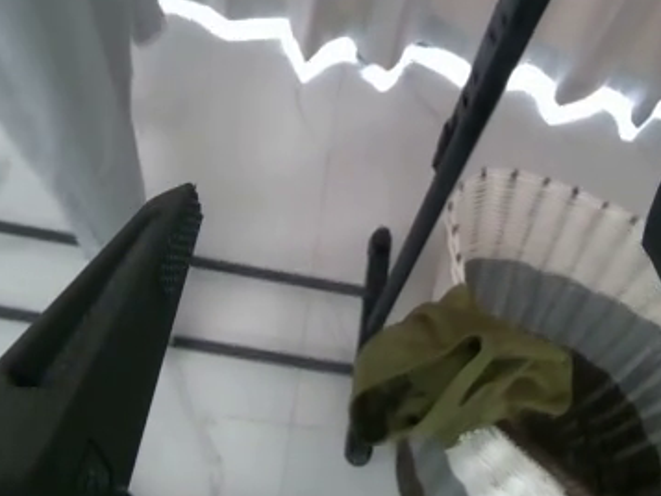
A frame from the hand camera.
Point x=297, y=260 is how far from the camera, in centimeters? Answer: About 102.7 centimeters.
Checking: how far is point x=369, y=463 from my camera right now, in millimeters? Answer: Approximately 876 millimeters.
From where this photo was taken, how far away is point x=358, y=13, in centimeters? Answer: 118.6 centimeters, roughly.
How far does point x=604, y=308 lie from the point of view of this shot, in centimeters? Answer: About 71.6 centimeters.
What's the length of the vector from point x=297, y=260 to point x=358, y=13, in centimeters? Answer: Looks like 53.0 centimeters.
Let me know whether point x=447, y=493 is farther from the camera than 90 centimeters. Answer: No.
